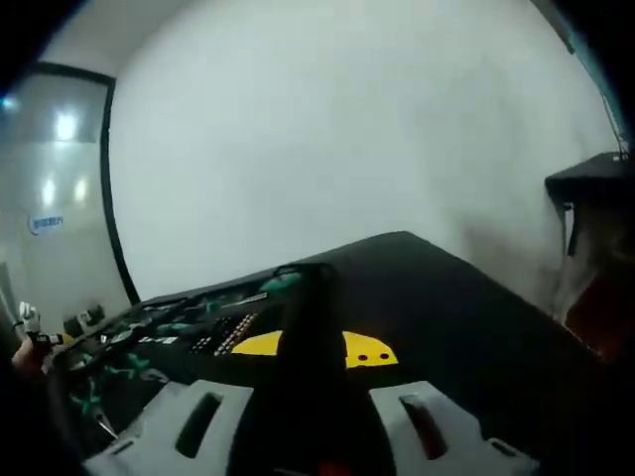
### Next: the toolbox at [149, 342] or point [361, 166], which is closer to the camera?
The toolbox at [149, 342]

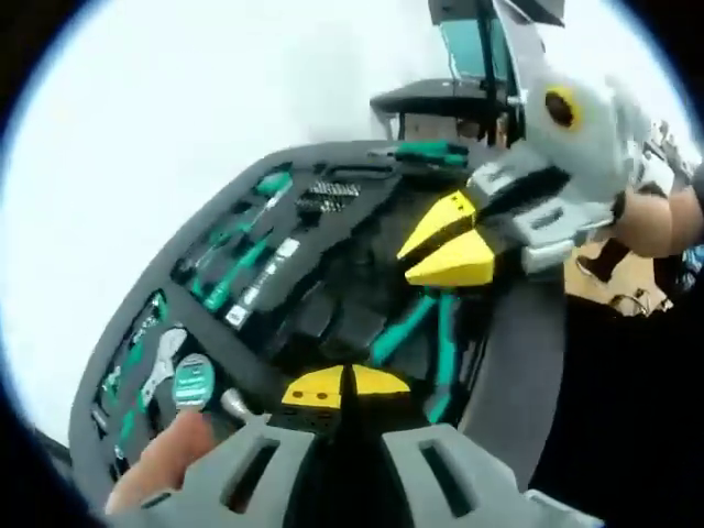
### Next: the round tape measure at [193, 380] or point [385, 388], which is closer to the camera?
Point [385, 388]

